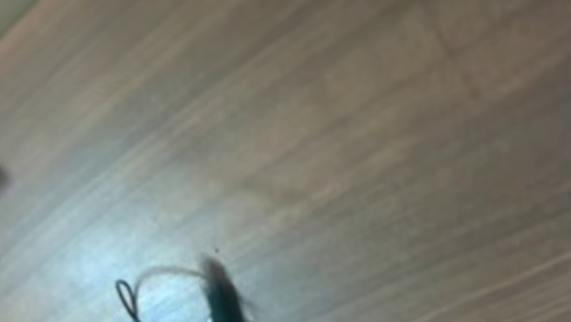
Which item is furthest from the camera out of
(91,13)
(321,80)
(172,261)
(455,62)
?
(91,13)

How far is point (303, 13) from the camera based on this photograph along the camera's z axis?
0.486 m

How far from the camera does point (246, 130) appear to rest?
49.7 cm

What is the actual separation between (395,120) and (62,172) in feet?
1.196

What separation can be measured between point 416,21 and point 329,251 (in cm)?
20.6

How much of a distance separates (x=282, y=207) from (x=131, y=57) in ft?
0.758

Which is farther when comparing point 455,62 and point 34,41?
point 34,41

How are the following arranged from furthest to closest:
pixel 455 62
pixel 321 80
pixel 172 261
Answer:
pixel 172 261
pixel 321 80
pixel 455 62

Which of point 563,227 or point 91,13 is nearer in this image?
point 563,227

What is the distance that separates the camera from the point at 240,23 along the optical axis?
50.6cm

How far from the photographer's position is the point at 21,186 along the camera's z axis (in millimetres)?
587

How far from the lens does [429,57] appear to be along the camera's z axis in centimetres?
45.0

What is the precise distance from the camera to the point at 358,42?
1.537 feet

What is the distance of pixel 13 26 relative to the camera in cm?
60.6

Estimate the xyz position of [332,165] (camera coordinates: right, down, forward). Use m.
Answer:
(0.039, 0.004, 0.470)

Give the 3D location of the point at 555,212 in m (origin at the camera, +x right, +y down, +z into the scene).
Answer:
(0.194, 0.038, 0.415)

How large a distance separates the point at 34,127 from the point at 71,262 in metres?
0.168

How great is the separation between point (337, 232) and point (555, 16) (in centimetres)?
23.3

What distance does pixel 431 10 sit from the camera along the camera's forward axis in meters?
0.451

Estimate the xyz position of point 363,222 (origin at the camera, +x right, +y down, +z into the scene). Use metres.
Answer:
(0.063, 0.052, 0.458)

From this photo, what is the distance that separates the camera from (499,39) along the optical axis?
0.434 m

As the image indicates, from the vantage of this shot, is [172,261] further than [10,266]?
No

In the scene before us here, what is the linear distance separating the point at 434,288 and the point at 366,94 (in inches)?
6.58
